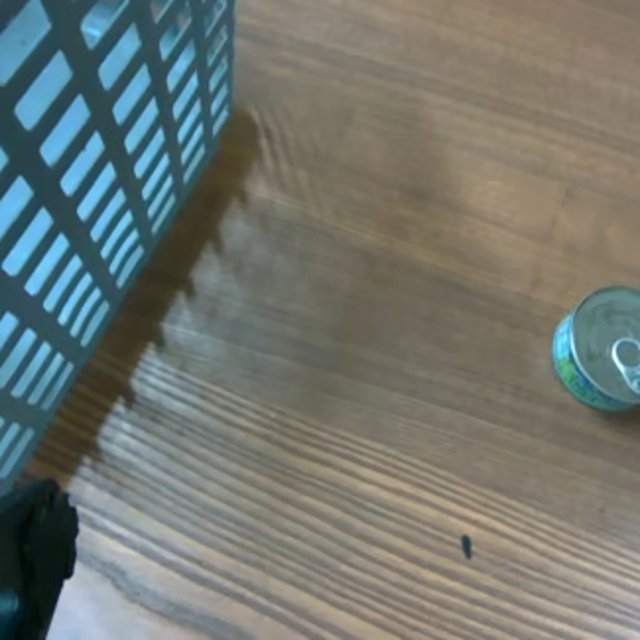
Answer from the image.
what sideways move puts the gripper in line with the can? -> Just about 140 millimetres right.
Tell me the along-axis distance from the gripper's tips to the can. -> Approx. 262 millimetres.
